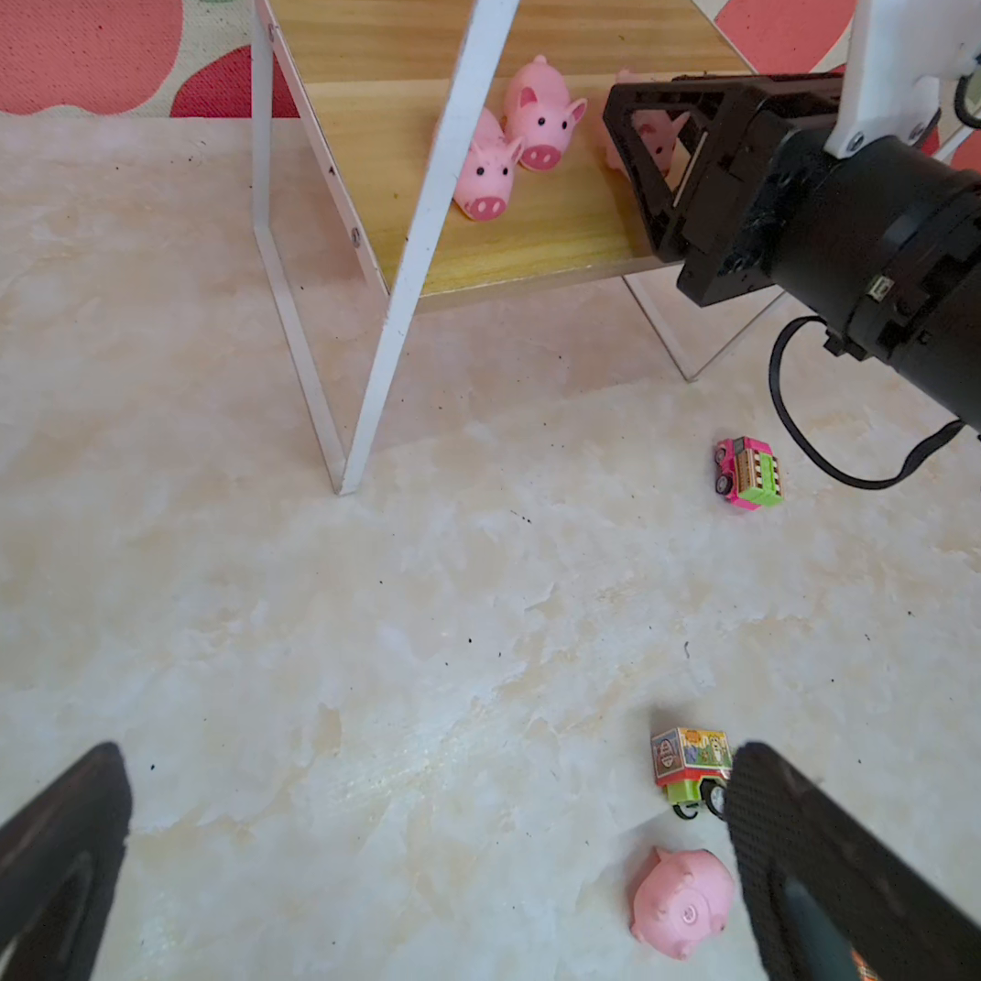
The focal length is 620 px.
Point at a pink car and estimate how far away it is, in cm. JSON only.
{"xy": [748, 474], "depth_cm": 40.3}
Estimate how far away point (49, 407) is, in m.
0.349
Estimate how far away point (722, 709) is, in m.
0.356
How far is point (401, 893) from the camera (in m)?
0.280
